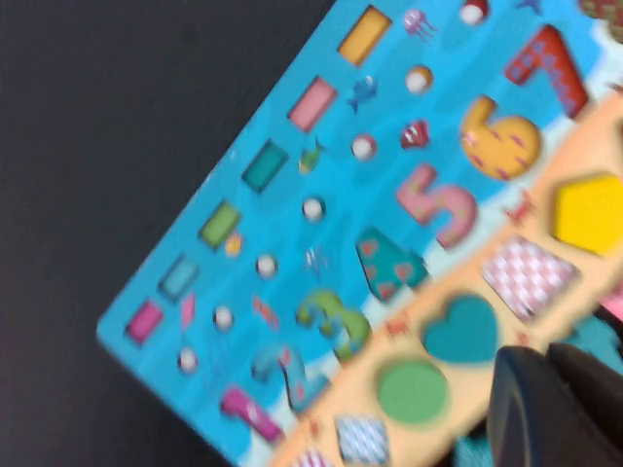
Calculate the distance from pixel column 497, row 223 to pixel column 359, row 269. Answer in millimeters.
66 mm
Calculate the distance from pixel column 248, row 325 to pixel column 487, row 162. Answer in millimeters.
137 mm
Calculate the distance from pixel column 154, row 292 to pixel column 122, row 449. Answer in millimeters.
85 mm
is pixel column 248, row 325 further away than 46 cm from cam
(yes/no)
No
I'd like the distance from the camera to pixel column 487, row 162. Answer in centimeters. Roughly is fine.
26 cm
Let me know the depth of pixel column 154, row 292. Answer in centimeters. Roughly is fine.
30 cm
